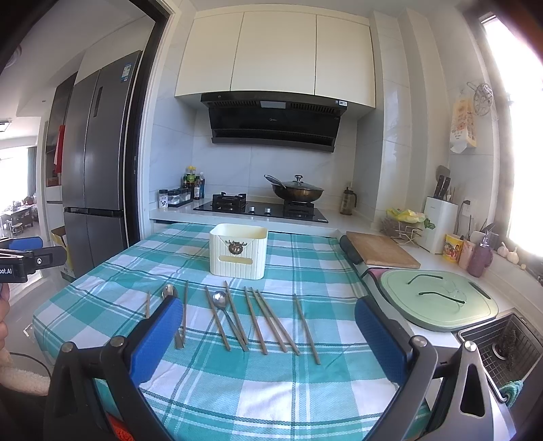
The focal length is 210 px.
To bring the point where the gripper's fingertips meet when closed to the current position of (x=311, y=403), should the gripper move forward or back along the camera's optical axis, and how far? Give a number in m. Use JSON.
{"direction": "forward", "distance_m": 0.104}

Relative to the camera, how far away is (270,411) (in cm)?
21.6

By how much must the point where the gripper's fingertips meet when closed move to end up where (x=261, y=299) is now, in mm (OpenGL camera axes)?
(-18, -124, -372)

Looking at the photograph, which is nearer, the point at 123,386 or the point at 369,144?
the point at 123,386

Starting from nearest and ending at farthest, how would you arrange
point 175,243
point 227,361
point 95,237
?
point 227,361 → point 175,243 → point 95,237

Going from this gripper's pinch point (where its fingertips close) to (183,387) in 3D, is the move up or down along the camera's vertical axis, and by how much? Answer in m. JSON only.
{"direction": "down", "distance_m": 0.195}

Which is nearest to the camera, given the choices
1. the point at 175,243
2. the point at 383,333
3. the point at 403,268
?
the point at 383,333

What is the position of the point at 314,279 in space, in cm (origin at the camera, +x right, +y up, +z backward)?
(14.3, -13.6, -62.0)

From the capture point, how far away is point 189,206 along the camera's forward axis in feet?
4.070

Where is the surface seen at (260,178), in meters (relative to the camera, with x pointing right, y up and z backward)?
(-0.055, 0.423, -1.532)

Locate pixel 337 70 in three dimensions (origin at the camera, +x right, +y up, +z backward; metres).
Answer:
(0.417, 0.993, -0.917)

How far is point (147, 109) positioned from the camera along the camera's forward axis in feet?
2.712

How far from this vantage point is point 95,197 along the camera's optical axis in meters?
1.009

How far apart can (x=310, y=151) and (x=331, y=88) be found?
0.545 metres

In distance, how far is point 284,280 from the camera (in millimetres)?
602

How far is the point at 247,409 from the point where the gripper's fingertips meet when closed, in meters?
0.230

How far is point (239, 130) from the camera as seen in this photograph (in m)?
1.315

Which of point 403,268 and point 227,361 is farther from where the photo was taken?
point 403,268

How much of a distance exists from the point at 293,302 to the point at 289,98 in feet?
3.567

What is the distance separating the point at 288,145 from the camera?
1365 mm

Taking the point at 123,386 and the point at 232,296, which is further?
the point at 232,296

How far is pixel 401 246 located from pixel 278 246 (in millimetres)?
558

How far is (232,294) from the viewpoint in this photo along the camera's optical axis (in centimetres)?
51.2

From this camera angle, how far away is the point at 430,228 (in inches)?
29.69

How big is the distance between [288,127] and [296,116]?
96 mm

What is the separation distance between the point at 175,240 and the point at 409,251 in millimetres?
1004

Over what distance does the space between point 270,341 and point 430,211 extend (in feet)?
2.983
